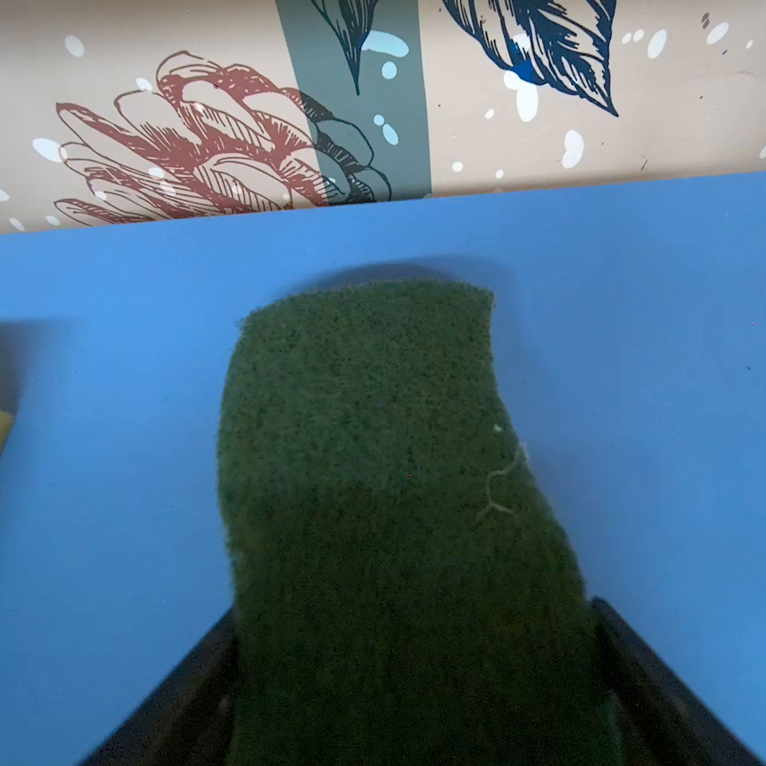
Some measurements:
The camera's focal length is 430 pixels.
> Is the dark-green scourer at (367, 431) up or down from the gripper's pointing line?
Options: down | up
up
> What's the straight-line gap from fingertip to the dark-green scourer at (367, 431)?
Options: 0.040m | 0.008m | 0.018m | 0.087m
0.040m
